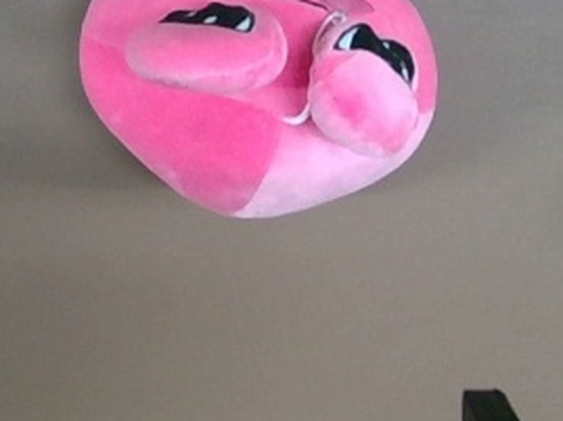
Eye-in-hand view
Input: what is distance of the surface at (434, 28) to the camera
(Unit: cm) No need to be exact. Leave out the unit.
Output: 49
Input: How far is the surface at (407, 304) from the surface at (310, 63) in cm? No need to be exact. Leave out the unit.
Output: 27
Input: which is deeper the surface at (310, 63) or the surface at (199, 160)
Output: surface at (199, 160)
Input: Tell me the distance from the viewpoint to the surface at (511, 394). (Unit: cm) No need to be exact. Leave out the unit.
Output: 58
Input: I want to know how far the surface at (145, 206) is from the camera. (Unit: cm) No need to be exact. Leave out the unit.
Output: 53
